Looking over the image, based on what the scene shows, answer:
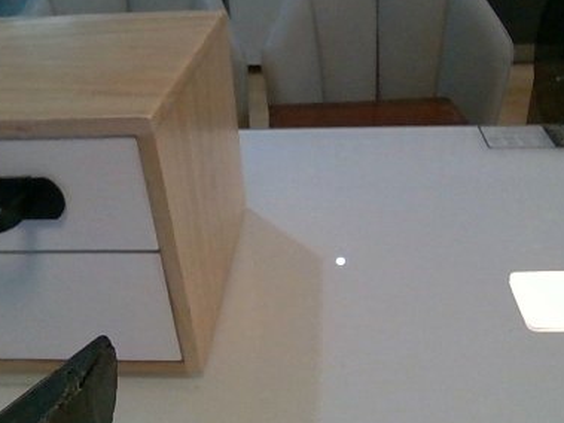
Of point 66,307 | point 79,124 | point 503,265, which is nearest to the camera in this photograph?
point 79,124

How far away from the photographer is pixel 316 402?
0.437m

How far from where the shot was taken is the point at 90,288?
1.331 ft

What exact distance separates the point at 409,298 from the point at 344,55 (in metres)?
0.778

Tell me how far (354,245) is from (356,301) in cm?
9.0

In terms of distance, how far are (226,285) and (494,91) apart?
0.775 m

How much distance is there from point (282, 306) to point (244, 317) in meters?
0.036

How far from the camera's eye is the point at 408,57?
1206 millimetres

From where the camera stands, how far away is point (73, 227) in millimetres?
380

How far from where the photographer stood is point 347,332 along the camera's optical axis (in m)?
0.501

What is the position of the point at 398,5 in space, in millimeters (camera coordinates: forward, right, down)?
(1182, 232, -411)

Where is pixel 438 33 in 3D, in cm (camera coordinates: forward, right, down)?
(118.3, 31.4, -35.7)

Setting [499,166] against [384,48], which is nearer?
[499,166]

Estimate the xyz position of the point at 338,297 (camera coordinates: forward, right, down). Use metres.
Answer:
(0.543, 0.052, 0.079)

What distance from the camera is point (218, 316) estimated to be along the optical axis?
20.30 inches

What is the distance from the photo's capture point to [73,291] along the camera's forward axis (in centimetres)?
40.8

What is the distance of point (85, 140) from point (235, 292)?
246 millimetres

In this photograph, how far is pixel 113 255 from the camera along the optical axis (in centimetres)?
39.0

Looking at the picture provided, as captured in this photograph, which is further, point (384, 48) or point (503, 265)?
point (384, 48)

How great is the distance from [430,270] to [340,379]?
16.8cm

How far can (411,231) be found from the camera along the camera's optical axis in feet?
2.066

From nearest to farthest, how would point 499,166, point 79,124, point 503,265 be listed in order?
point 79,124 → point 503,265 → point 499,166

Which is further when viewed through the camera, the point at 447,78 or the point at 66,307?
the point at 447,78
